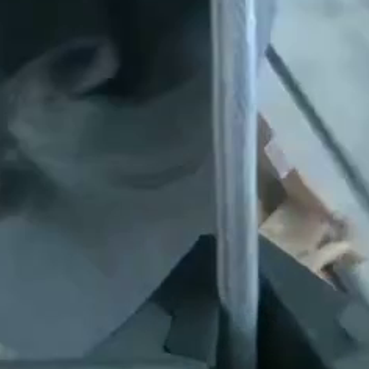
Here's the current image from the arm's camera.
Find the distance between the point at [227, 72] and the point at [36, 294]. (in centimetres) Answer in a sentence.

The Euclidean distance from the point at [227, 72] to the point at [36, 294] measures 10.6 cm.

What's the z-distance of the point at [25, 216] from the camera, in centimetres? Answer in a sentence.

The point at [25, 216] has a depth from the camera of 16.8 cm.

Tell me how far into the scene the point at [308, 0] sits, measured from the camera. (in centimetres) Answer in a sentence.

The camera is separated from the point at [308, 0] by 239.5 cm.

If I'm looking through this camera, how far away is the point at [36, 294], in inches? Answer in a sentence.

The distance between the lens and the point at [36, 294] is 6.1 in.

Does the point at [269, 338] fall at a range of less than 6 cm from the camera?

no

